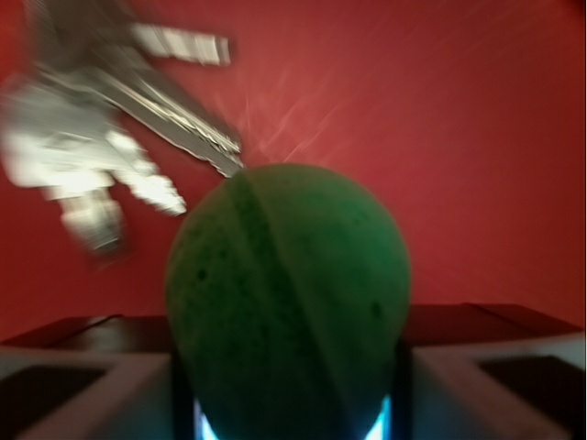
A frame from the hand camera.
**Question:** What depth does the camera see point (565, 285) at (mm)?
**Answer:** 154 mm.

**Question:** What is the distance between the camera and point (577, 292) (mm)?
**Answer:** 157 mm.

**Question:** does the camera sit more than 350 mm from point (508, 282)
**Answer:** Nope.

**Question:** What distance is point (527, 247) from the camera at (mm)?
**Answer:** 145 mm.

